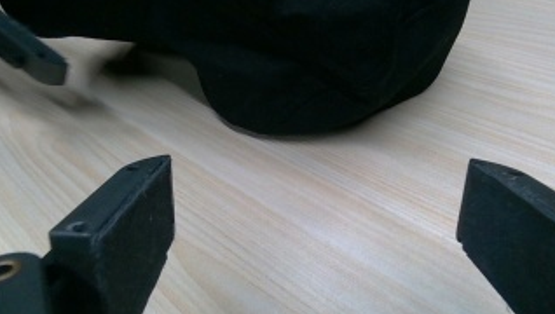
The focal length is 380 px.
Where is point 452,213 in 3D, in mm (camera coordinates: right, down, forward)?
(78, 25, 169)

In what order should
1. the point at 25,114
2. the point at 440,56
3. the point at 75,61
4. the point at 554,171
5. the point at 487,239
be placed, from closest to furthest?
the point at 487,239
the point at 554,171
the point at 440,56
the point at 25,114
the point at 75,61

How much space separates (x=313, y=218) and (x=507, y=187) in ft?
0.33

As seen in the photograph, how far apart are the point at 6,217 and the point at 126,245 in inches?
5.94

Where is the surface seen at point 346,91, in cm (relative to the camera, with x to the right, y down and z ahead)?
(3.4, -3.3, 18.8)

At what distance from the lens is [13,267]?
2.35 inches

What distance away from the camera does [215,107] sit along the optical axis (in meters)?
0.22

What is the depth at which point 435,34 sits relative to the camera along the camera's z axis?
0.19 m

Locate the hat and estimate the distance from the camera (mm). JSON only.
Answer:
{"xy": [302, 18], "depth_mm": 161}

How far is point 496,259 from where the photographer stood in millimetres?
85

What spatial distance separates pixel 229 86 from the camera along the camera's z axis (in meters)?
0.20

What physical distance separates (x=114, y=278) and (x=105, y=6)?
0.17 metres

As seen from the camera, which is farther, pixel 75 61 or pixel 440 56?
pixel 75 61

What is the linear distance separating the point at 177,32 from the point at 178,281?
121mm

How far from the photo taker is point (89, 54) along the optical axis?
0.29 meters

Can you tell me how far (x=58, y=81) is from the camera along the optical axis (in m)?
0.20

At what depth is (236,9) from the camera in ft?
0.55

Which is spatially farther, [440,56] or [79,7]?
[440,56]
